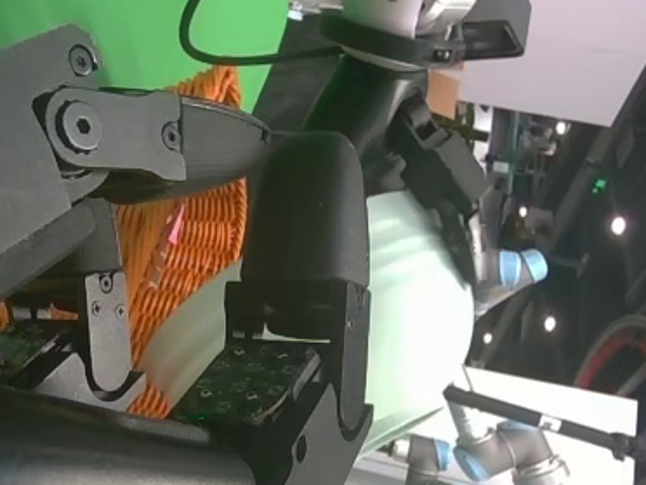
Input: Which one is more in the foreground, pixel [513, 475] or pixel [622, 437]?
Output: Pixel [622, 437], it seems.
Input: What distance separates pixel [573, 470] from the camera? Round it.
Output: That's 6ft.
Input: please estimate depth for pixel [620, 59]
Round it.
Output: Approximately 9ft.
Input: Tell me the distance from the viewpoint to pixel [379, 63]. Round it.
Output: The camera is 1ft from pixel [379, 63].
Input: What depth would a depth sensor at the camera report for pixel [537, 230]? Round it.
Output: Depth: 19ft.
